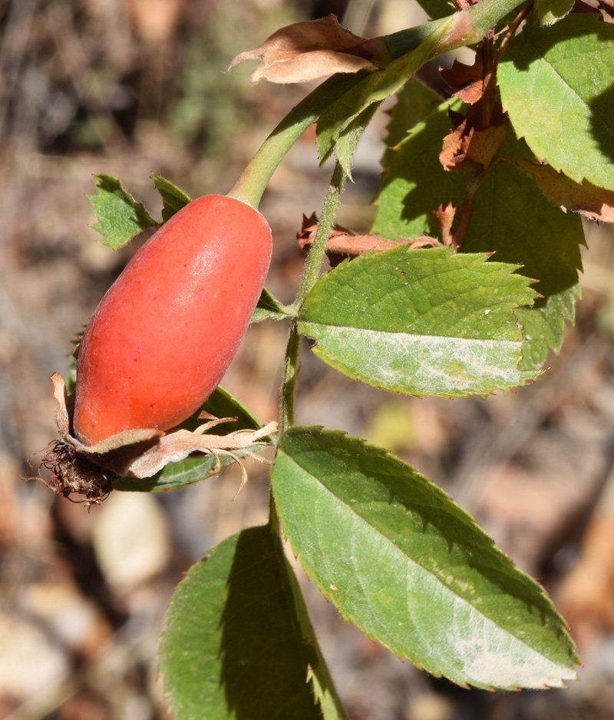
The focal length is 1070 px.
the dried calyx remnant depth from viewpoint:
72 mm
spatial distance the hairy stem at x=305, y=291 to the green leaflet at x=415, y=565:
22 mm
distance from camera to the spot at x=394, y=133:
98 mm
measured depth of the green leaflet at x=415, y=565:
75 mm
